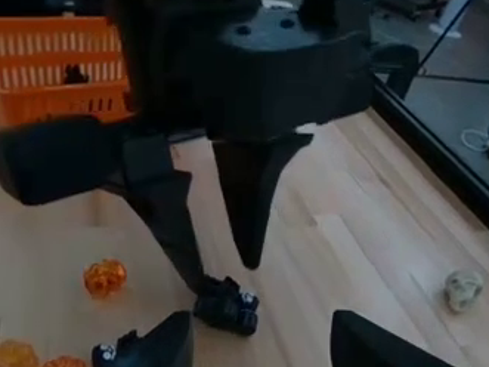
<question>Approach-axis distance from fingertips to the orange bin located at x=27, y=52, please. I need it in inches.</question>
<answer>12.2in.</answer>
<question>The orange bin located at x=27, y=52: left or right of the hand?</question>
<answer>Left.</answer>
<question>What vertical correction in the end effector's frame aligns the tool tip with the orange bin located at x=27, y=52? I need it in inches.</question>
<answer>Up 2.7in.</answer>
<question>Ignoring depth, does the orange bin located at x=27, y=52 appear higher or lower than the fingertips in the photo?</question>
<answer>Higher.</answer>
